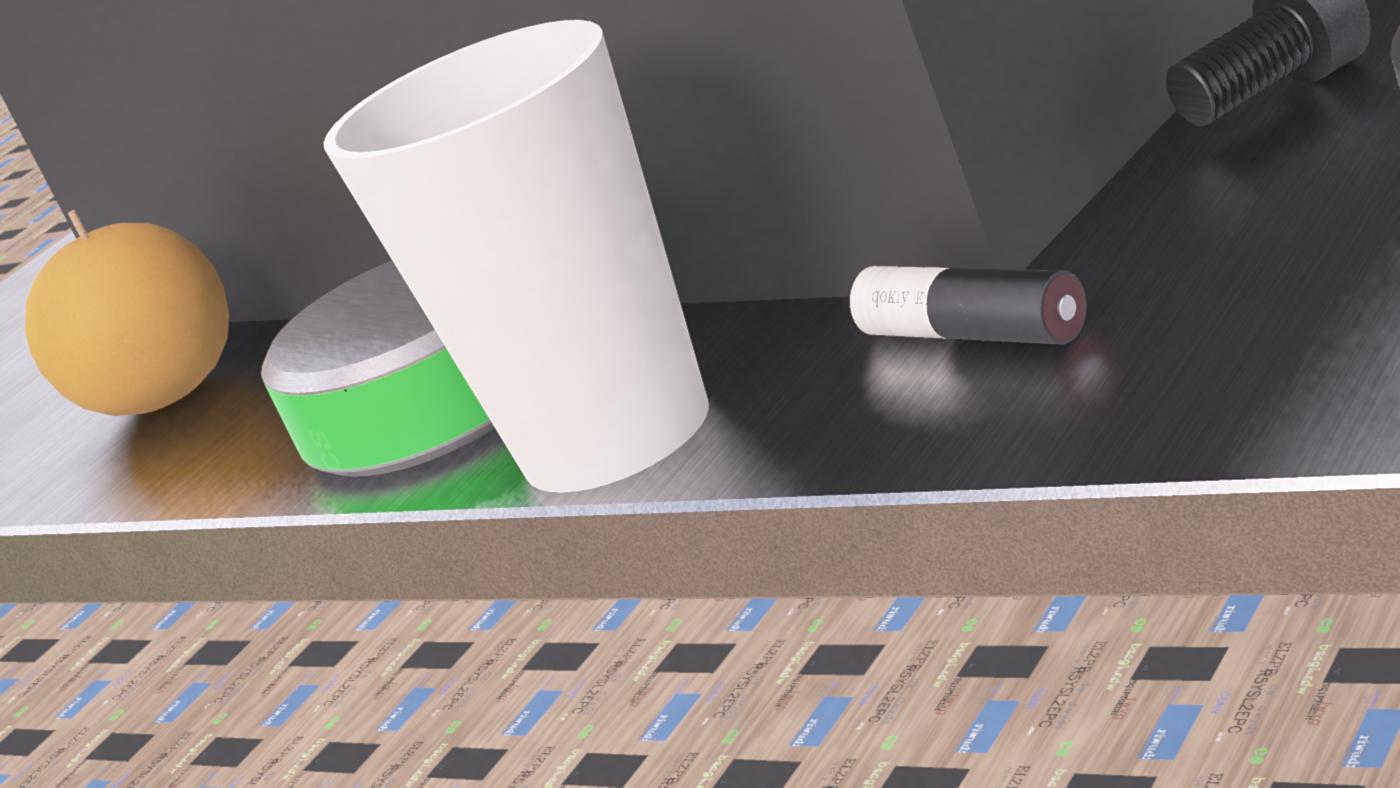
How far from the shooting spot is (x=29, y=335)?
0.787 meters

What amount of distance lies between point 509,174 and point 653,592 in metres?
0.117

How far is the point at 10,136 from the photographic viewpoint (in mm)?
5089

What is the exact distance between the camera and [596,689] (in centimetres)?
211.9

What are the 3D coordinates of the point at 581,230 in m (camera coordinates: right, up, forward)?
(-0.029, 0.040, 0.595)

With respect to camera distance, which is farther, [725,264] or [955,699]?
[955,699]

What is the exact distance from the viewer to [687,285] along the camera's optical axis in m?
0.712

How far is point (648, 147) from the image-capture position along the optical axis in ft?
2.264

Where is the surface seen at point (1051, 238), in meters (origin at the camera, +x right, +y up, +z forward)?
(0.096, 0.043, 0.658)

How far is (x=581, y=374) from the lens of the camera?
609mm

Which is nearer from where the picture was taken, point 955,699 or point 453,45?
point 453,45

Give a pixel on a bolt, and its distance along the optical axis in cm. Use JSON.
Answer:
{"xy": [1268, 54], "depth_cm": 67.1}

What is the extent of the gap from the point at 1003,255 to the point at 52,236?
3.787m

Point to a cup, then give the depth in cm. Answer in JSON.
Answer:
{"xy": [533, 248], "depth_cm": 59.1}

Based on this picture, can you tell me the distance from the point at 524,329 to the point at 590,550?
6.4cm

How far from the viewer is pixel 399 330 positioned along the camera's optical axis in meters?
0.682

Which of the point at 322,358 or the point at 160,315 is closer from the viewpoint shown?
the point at 322,358

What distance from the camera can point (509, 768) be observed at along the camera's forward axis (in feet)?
6.744

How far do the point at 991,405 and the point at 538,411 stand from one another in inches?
4.59
